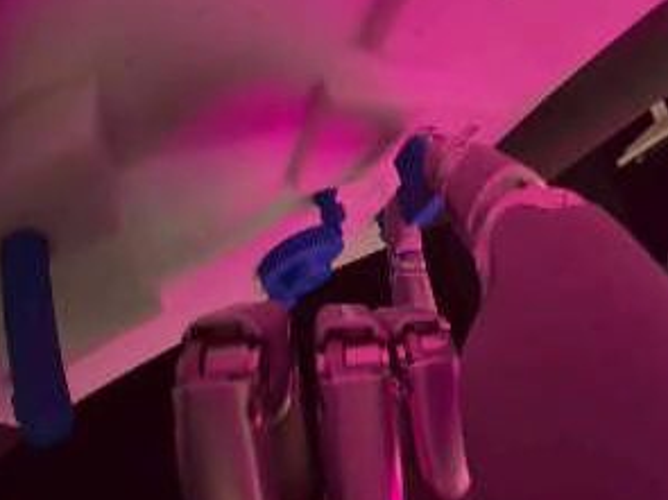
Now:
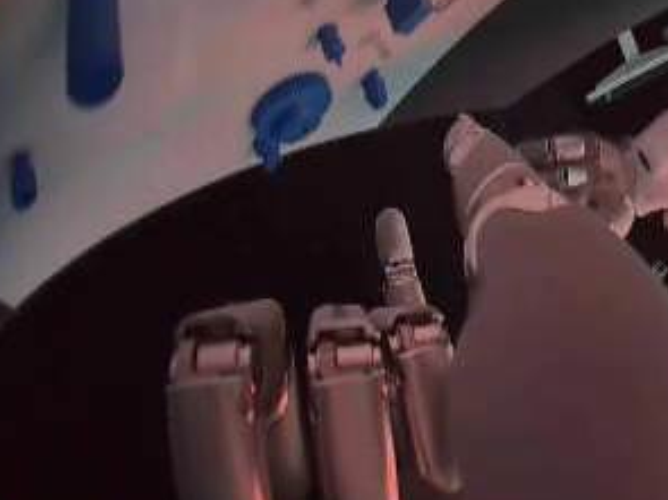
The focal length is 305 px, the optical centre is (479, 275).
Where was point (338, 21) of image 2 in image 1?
[337, 182]
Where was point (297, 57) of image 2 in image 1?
[298, 219]
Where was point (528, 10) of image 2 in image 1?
[556, 116]
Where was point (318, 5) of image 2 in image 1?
[305, 183]
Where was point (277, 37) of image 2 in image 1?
[269, 212]
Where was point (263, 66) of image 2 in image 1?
[261, 235]
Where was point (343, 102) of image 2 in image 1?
[359, 235]
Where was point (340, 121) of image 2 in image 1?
[360, 247]
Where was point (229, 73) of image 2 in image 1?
[224, 249]
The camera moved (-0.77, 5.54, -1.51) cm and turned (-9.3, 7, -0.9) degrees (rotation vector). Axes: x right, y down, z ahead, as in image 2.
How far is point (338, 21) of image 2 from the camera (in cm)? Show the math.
Same point in image 1: (337, 182)
Lens distortion: too large to triangulate
Estimated depth ≈ 14.1 cm
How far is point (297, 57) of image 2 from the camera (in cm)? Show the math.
Same point in image 1: (298, 219)
Lens distortion: too large to triangulate
Estimated depth ≈ 14.6 cm
